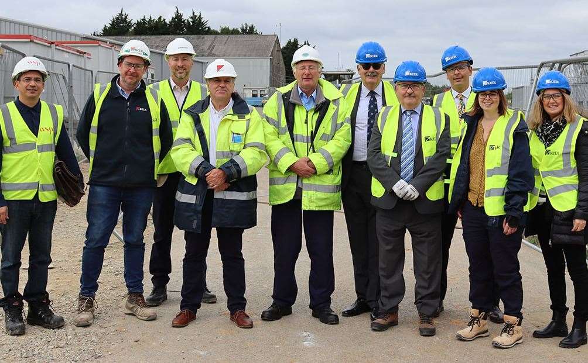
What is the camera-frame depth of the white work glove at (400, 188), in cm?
510.2
